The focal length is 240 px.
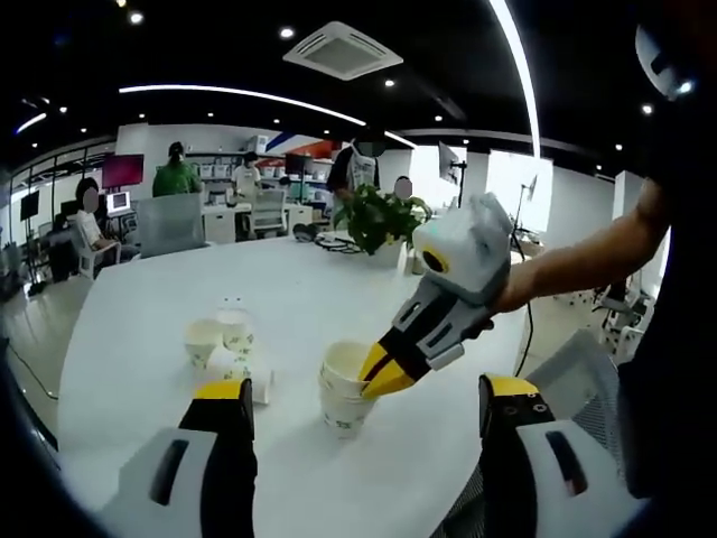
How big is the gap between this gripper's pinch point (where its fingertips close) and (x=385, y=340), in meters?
0.100

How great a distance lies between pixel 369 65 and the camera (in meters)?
1.910

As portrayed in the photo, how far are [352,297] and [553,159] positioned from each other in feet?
19.754

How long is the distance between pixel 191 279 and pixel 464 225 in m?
0.756

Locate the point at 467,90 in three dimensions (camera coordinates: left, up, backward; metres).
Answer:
(-1.677, 2.877, -2.756)

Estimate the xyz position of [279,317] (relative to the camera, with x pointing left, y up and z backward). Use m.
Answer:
(0.187, -0.110, -0.492)

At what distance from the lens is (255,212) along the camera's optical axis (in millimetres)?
2751

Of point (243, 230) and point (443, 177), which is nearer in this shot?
point (443, 177)

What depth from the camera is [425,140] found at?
5448 millimetres

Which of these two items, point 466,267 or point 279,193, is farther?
point 279,193

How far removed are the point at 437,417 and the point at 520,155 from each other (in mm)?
6145

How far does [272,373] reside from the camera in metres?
0.331

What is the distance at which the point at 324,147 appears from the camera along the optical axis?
5.954 meters

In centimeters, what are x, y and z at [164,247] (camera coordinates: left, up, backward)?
(123.7, 12.9, -107.3)

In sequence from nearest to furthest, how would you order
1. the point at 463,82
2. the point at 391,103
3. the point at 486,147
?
the point at 463,82, the point at 391,103, the point at 486,147

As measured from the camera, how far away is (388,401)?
30.8 centimetres

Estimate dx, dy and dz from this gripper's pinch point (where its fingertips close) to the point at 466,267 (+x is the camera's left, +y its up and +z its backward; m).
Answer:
(-0.080, 0.051, -0.044)

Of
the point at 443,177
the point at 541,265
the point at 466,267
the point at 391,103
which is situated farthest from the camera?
the point at 391,103

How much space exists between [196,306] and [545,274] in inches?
26.18

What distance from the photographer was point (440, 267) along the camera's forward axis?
183 millimetres

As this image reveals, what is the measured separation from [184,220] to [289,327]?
127.1 centimetres

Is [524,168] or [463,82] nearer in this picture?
[463,82]

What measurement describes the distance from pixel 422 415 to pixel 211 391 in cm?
30.0

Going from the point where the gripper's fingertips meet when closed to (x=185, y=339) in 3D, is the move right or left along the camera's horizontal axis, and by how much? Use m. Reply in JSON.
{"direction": "left", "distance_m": 0.245}

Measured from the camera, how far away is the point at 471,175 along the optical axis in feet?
17.233

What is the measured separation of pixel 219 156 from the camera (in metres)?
3.943

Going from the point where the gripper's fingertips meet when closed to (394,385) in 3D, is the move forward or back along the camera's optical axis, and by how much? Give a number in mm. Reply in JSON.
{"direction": "forward", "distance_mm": 63}
